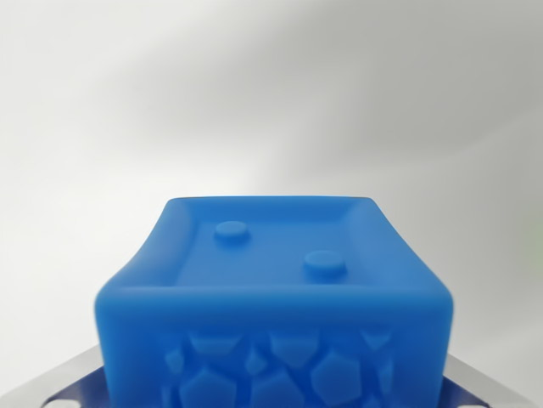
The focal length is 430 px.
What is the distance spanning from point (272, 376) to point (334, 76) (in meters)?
0.164

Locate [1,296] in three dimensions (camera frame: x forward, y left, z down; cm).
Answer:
(24.3, 15.6, 5.1)

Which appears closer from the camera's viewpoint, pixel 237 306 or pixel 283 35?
pixel 237 306

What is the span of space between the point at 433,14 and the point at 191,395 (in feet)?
0.632

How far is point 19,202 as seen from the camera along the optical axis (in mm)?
226

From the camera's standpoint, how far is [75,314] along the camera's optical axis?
246 millimetres

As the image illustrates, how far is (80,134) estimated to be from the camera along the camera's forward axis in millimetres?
215

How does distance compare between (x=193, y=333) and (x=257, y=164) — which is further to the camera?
(x=257, y=164)

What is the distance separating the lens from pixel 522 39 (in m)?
0.200

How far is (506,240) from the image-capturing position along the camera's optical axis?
22.9cm

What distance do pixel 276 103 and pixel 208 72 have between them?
3.5cm

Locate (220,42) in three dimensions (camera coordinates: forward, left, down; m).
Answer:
(0.201, 0.027, -0.076)

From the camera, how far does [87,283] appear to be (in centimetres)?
24.0

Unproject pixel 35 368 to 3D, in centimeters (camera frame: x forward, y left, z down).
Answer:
(25.7, 14.5, 9.7)

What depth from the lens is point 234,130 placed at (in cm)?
21.4

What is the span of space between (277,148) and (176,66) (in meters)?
0.062

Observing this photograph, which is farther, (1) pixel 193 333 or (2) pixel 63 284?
(2) pixel 63 284

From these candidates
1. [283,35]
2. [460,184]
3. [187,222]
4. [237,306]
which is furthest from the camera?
[460,184]

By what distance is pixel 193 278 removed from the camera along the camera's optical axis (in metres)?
0.073

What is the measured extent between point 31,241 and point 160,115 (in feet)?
0.330

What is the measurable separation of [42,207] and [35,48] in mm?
79

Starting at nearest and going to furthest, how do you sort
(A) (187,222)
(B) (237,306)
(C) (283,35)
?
1. (B) (237,306)
2. (A) (187,222)
3. (C) (283,35)

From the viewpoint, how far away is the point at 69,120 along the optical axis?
21.3cm
